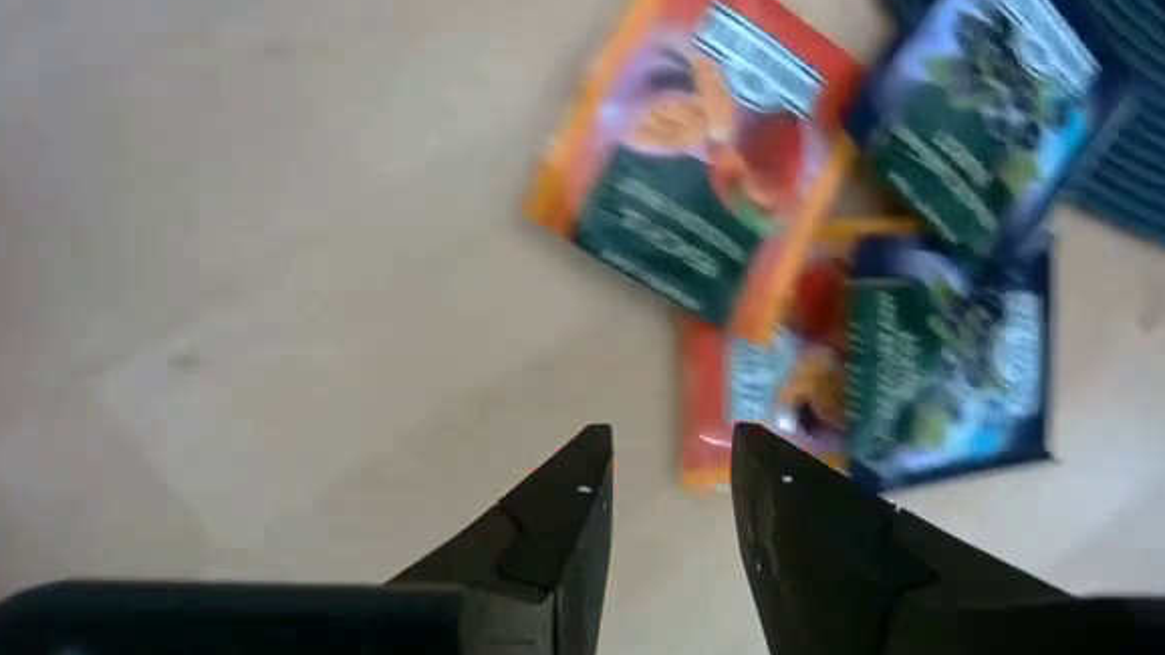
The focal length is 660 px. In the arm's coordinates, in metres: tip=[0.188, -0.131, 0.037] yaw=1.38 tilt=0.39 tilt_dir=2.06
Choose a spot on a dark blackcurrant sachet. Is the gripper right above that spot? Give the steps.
Dark blackcurrant sachet: at (996, 101)
Spot straight below the gripper: (574, 397)
Offset right in the image ≈ 0.105 m
Offset up in the image ≈ 0.071 m
Image right, in the arm's axes = (cos(yaw), sin(yaw)) = (cos(1.38), sin(1.38)) = (0.190, 0.982)
Image up, in the arm's axes = (-sin(yaw), cos(yaw)) = (-0.982, 0.190)
Move = offset right × image right + offset up × image up = 0.105 × (0.190, 0.982) + 0.071 × (-0.982, 0.190) = (-0.050, 0.117) m
New position = tip + move = (0.188, -0.131) + (-0.050, 0.117) = (0.138, -0.014) m
Length of the move = √((-0.050)² + 0.117²) = 0.127 m
Lined up (within 0.02 m)? 0.127 ≥ 0.02, so no
